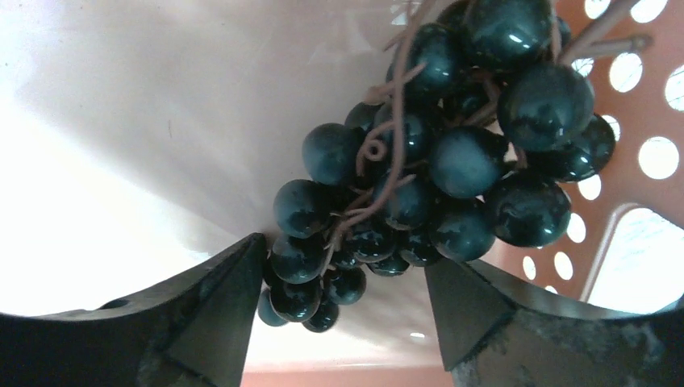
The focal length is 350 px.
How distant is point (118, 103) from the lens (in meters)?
0.121

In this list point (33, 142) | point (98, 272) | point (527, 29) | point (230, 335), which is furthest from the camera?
point (98, 272)

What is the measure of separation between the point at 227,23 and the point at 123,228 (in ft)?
0.321

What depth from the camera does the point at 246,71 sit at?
115 millimetres

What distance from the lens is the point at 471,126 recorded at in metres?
0.096

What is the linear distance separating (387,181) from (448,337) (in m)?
0.055

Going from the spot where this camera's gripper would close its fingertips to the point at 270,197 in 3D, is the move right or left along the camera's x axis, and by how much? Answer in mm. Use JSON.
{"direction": "left", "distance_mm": 29}

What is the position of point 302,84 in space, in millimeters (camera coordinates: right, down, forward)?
(-14, -38, 116)

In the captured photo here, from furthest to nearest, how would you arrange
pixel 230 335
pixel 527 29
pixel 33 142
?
1. pixel 33 142
2. pixel 230 335
3. pixel 527 29

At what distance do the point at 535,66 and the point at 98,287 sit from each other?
198mm

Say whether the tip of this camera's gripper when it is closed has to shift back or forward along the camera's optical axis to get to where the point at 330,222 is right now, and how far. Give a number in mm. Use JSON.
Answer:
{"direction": "back", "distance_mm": 26}

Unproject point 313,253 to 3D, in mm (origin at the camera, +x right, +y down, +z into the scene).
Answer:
(-12, 20, 126)

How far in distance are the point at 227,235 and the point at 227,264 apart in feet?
0.152

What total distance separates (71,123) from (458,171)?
5.30 inches

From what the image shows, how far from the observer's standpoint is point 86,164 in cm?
13.3

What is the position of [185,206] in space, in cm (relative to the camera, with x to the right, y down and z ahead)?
(-6.5, 0.4, 14.2)

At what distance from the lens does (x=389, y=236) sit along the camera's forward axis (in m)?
0.117

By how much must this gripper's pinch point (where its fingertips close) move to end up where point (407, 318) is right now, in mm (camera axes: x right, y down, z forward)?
(32, 42, 24)

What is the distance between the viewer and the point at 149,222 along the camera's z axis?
0.478 feet

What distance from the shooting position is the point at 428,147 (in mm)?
101

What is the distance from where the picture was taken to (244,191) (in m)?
0.138

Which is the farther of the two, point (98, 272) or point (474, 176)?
point (98, 272)

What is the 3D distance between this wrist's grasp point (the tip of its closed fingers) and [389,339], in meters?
0.069

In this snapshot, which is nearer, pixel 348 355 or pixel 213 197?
pixel 213 197

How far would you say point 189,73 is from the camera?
0.378ft

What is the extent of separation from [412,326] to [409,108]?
12.0 centimetres

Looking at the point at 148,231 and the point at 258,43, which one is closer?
the point at 258,43
